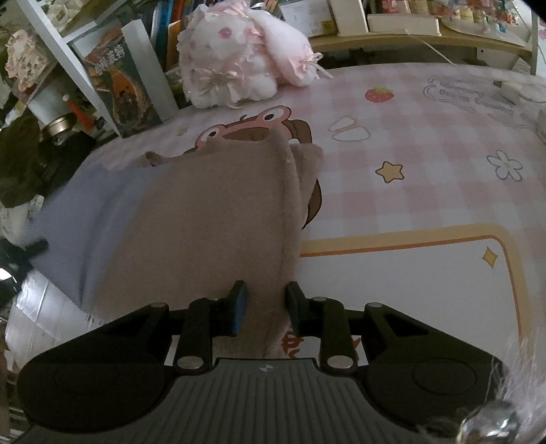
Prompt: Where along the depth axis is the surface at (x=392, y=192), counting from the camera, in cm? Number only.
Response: 18.9

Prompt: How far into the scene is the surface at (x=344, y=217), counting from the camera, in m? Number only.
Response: 0.193

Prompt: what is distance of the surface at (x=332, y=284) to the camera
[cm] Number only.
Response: 16.8

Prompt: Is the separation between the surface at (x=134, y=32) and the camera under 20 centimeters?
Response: no

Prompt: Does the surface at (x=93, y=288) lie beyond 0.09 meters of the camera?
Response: yes

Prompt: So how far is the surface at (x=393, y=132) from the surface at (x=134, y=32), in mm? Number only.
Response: 469

